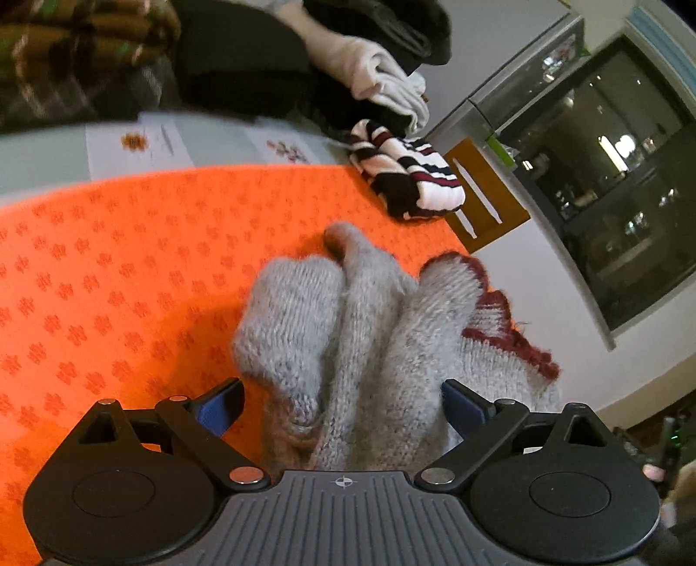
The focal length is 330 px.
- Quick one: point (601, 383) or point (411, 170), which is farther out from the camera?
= point (601, 383)
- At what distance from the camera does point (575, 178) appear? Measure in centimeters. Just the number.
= 138.6
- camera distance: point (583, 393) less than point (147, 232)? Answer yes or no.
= No
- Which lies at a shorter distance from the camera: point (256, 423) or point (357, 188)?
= point (256, 423)
